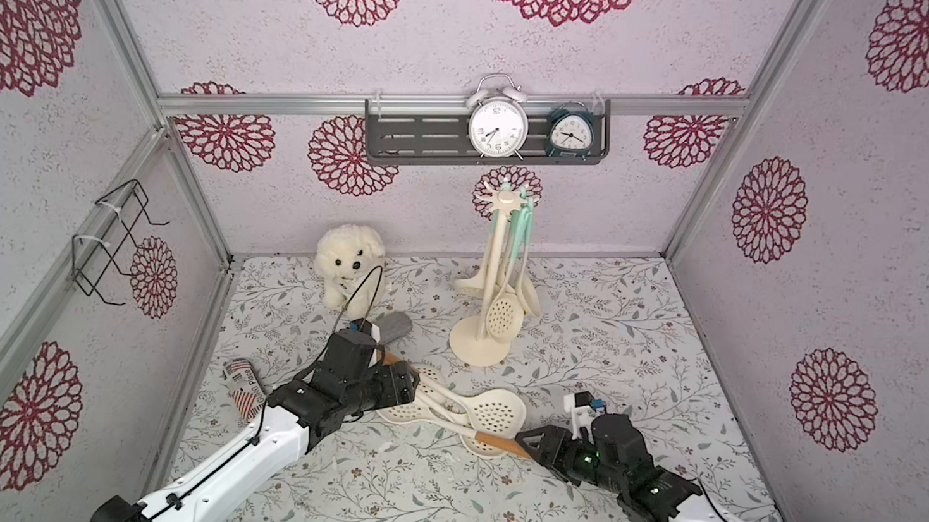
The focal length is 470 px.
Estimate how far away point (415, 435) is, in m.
0.93
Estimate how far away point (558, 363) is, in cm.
103.4
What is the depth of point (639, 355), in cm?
104.8
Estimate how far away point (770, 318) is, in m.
0.94
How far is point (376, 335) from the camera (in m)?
0.79
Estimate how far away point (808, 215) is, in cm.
84.2
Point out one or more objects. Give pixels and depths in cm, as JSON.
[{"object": "cream skimmer mint handle", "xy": [530, 295], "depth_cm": 101.5}, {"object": "cream skimmer brown handle", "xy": [499, 412], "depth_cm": 92.9}]
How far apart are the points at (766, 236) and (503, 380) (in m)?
0.60
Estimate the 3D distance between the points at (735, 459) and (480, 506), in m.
0.50
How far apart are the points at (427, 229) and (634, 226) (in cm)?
54.0
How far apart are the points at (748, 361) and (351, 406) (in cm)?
84.8
